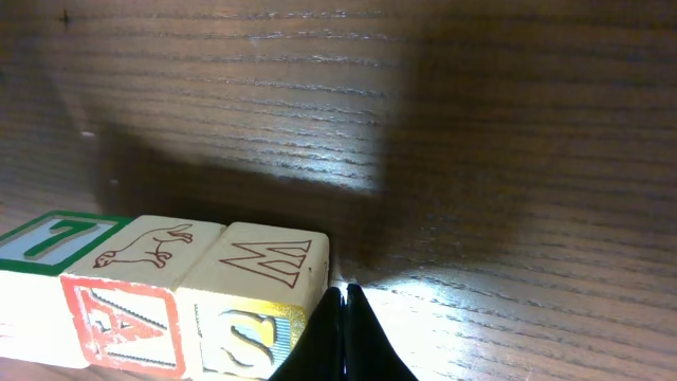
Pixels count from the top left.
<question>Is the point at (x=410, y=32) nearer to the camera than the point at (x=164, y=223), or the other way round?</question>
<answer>the point at (x=410, y=32)</answer>
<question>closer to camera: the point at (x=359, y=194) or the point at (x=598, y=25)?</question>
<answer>the point at (x=598, y=25)</answer>
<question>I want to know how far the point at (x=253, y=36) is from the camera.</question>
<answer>90 millimetres</answer>
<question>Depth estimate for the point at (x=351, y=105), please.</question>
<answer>88 millimetres</answer>
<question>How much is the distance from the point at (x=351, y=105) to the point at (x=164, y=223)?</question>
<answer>67 millimetres</answer>
